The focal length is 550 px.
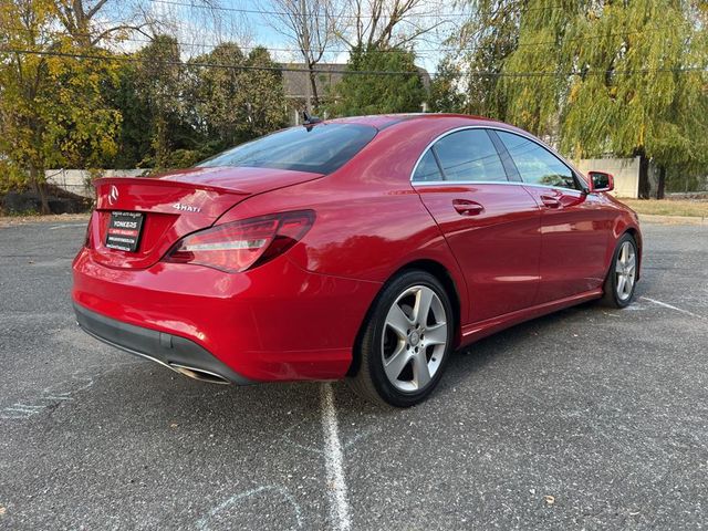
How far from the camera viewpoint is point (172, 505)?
216 cm

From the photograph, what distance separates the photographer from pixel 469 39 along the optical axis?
883 inches

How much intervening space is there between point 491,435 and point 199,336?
4.83 feet

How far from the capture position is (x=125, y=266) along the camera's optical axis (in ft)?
8.58

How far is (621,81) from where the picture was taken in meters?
17.9

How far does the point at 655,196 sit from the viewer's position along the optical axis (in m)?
21.7

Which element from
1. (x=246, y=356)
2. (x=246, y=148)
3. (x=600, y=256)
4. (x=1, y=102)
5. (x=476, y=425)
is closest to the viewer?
(x=246, y=356)

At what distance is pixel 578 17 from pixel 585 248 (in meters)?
17.2

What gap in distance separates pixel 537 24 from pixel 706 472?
20304 mm

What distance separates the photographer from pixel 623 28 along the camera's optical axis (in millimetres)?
17562

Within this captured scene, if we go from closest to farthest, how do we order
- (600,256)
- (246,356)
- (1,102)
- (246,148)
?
(246,356), (246,148), (600,256), (1,102)

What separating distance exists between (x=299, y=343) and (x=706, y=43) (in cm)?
1992

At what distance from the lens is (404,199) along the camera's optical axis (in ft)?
9.46

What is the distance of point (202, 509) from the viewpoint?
2.14m

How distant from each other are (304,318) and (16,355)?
8.64 ft

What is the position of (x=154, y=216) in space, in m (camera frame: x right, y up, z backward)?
(-0.93, 0.23, -2.54)

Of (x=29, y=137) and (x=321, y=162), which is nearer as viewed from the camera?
(x=321, y=162)

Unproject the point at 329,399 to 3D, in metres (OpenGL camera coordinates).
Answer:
(-0.14, -0.77, -3.12)

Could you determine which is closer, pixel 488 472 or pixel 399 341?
pixel 488 472

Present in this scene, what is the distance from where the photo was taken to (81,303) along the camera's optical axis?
2.87 m

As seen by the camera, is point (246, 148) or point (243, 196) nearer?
point (243, 196)

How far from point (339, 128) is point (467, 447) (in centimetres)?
199

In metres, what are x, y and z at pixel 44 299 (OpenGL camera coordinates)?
(-3.10, -0.34, -5.50)
